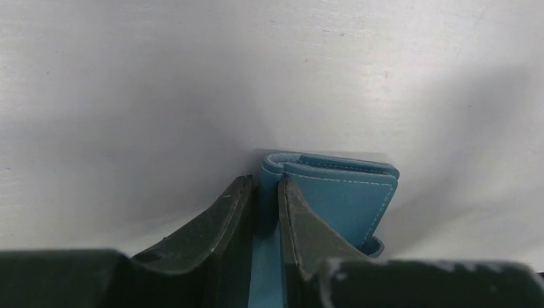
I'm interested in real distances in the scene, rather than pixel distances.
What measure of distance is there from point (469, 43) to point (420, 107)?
36 millimetres

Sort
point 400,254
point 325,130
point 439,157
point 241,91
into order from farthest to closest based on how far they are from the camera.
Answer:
point 400,254
point 439,157
point 325,130
point 241,91

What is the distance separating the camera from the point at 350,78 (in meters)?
0.150

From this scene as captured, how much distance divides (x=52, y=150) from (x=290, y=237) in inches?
3.12

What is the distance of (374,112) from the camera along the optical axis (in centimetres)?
16.5

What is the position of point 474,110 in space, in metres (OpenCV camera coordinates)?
(0.105, -0.023, 0.194)

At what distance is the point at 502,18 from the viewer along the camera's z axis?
0.556ft

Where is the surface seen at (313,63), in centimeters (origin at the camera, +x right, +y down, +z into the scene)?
(1.6, -3.3, 14.0)

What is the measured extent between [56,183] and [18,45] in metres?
0.044

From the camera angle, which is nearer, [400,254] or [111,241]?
[111,241]

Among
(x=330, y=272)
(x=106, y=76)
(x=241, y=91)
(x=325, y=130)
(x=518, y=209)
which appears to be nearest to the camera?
(x=330, y=272)

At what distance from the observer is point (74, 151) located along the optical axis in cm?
12.0

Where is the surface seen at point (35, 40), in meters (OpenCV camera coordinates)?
(-0.062, -0.030, 0.101)

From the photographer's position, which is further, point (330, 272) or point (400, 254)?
point (400, 254)

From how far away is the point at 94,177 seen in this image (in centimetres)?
12.7

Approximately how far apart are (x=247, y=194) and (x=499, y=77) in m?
0.149

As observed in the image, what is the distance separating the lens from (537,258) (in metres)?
0.336

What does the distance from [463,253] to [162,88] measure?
0.800ft

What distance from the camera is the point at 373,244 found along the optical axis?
0.189 m

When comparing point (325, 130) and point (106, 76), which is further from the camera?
point (325, 130)

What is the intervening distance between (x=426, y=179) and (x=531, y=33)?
90 mm

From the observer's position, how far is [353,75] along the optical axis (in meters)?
0.150

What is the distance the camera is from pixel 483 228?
26.3cm
